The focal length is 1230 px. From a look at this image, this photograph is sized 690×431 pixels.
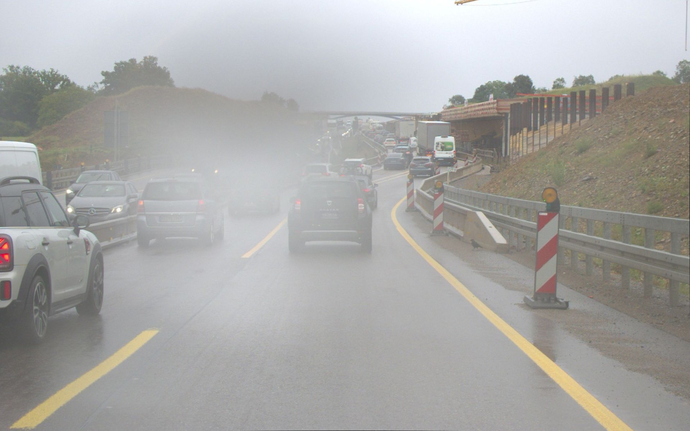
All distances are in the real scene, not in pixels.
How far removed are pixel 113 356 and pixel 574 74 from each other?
718 cm

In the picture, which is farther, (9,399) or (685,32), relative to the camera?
(685,32)

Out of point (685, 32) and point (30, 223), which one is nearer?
point (30, 223)

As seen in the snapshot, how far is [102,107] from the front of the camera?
10.8 meters

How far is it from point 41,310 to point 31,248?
61 centimetres

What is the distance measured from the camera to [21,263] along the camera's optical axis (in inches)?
421

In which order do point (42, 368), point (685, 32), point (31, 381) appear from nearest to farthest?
point (31, 381)
point (42, 368)
point (685, 32)

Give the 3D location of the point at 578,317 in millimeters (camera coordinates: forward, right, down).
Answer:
(15269, 2920, 1313)

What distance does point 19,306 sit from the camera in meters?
10.6

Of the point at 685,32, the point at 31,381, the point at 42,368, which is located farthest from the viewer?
the point at 685,32

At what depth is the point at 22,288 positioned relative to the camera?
1073cm

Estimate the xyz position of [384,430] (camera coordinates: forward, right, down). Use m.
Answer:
(7.86, 0.27, 1.39)

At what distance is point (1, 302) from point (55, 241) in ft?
2.35

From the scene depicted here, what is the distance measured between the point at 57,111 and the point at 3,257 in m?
1.35

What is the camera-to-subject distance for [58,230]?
35.4 feet

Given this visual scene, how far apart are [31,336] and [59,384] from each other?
20.7 inches

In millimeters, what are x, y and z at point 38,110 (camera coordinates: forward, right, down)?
(10604, -2616, -859)

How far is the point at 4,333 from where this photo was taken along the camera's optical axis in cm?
1063

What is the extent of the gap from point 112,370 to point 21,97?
2479 mm

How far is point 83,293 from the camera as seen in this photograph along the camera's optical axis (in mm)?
10786

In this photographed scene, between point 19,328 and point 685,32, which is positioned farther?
point 685,32

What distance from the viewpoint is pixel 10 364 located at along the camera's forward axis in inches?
417

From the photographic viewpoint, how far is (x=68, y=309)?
1072 centimetres
